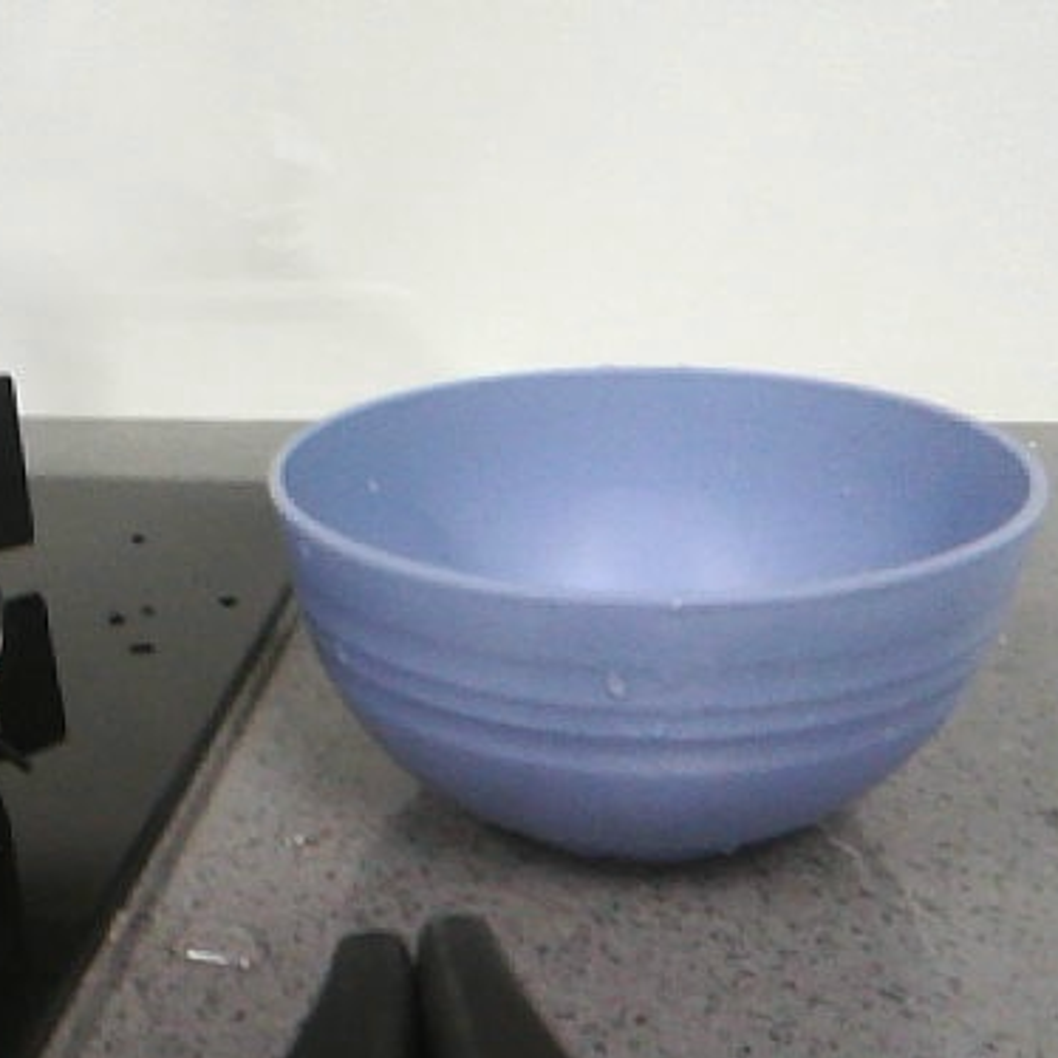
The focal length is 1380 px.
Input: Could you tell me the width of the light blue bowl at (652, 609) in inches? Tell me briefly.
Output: The width of the light blue bowl at (652, 609) is 4.8 inches.
